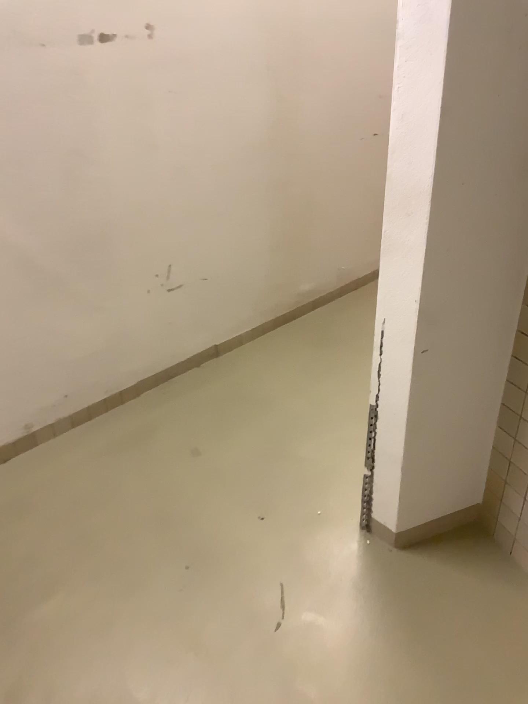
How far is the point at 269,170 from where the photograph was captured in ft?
8.58

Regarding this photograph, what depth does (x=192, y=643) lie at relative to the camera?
1506 millimetres

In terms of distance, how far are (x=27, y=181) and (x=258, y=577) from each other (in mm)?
1399

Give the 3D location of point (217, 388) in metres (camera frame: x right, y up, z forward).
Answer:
(-0.20, -0.19, 2.53)

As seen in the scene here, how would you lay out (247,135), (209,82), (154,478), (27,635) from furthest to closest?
(247,135) → (209,82) → (154,478) → (27,635)

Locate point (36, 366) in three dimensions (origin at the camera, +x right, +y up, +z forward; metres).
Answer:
(-0.82, -0.08, 2.12)

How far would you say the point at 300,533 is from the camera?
1803 mm

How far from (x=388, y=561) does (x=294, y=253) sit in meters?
1.66

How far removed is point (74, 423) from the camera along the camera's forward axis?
231cm

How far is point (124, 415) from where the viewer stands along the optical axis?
2.38 meters

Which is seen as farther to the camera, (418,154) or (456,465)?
(456,465)

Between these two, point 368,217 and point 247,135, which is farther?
point 368,217

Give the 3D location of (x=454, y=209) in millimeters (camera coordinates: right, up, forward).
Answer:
(408, 289, 1257)

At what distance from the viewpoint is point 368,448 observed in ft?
5.50

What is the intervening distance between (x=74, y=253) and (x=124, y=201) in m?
0.26

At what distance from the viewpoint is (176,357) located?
2602mm

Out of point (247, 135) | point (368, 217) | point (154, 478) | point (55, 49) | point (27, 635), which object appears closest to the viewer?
point (27, 635)

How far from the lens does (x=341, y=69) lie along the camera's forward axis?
8.85 ft

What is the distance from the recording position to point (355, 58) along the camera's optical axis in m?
2.74

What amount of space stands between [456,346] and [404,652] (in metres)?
0.77

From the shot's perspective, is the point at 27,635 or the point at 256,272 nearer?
the point at 27,635

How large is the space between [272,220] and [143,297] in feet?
2.49

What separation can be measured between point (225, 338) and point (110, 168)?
1007 mm
